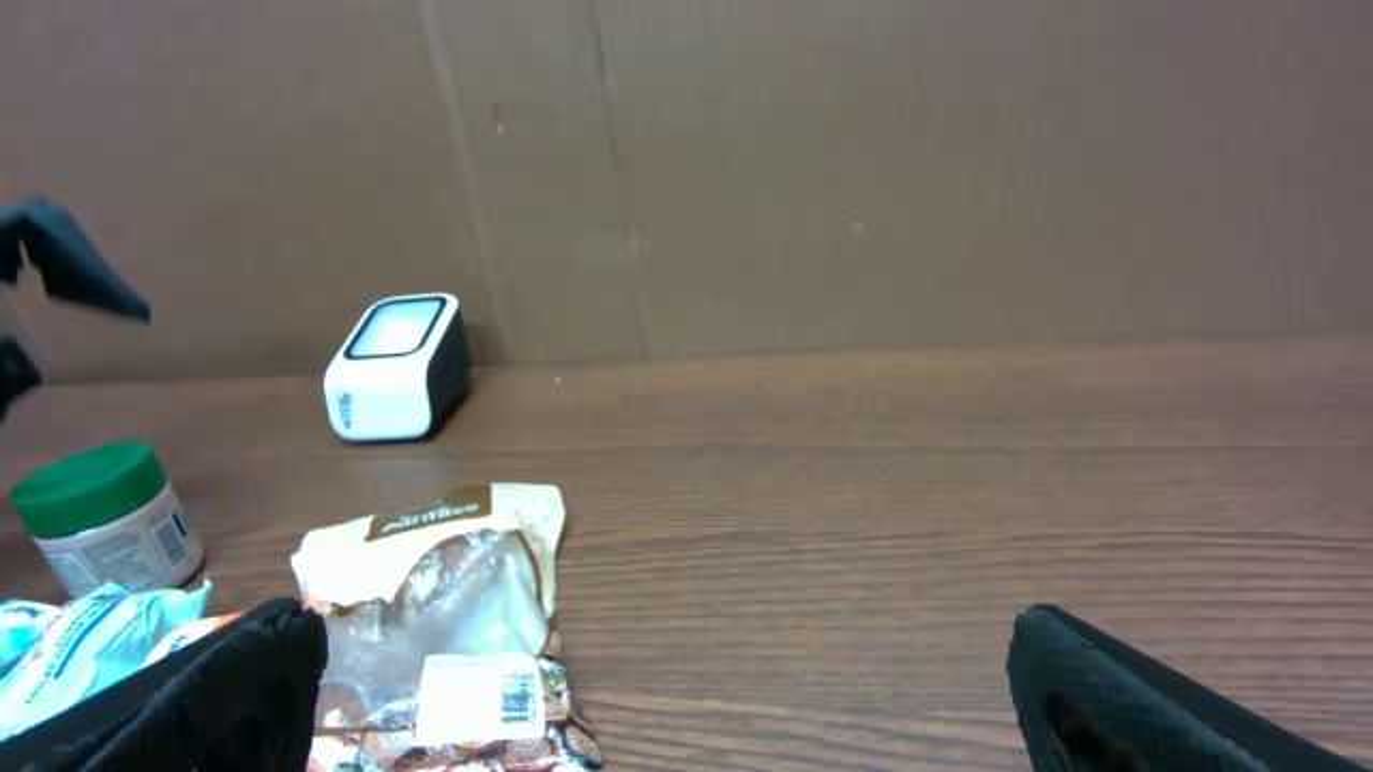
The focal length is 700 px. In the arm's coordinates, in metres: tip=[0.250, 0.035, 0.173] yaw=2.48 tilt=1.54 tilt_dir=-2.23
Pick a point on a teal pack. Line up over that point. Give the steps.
Teal pack: pixel (108, 629)
Where the gripper would land: below the image
Error right in the image ≈ -0.307 m
Error up in the image ≈ 0.183 m
Image right, in the arm's axes = (cos(yaw), sin(yaw)) = (cos(2.48), sin(2.48)) = (-0.789, 0.614)
Image up, in the arm's axes = (-sin(yaw), cos(yaw)) = (-0.614, -0.789)
Move = error right × image right + error up × image up = -0.307 × (-0.789, 0.614) + 0.183 × (-0.614, -0.789) = (0.130, -0.333) m
Target = tip + move = (0.250, 0.035) + (0.130, -0.333) = (0.380, -0.298) m
Length of the move = √(0.130² + (-0.333)²) = 0.357 m
Lined up already (within 0.02 m)? 0.357 ≥ 0.02, so no
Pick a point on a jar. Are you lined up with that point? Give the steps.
Jar: pixel (97, 505)
Where the gripper would land: below the image
Error right in the image ≈ -0.340 m
Error up in the image ≈ 0.240 m
Image right, in the arm's axes = (cos(yaw), sin(yaw)) = (cos(2.48), sin(2.48)) = (-0.789, 0.614)
Image up, in the arm's axes = (-sin(yaw), cos(yaw)) = (-0.614, -0.789)
Move = error right × image right + error up × image up = -0.340 × (-0.789, 0.614) + 0.240 × (-0.614, -0.789) = (0.121, -0.398) m
Target = tip + move = (0.250, 0.035) + (0.121, -0.398) = (0.371, -0.363) m
Length of the move = √(0.121² + (-0.398)²) = 0.416 m
Lined up (within 0.02 m)? 0.416 ≥ 0.02, so no
